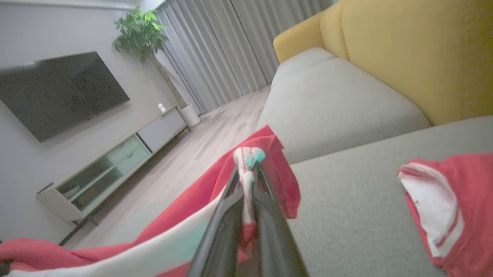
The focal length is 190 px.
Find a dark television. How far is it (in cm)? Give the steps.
Pixel: (57, 92)
Edges: (45, 59), (77, 125)
Size in pixels = √((77 - 45)² + (125 - 59)²) = 73 px
True size ≈ 72.6 cm
Distance from the camera = focal length · true size / size in pixels = 190 · 72.6 / 73 = 189.0 cm
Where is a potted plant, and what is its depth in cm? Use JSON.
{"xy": [140, 30], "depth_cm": 265.0}
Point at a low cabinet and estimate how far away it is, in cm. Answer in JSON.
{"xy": [108, 169], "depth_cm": 192.1}
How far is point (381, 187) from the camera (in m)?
0.29
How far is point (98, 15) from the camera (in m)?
2.49
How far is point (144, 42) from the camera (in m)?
2.77
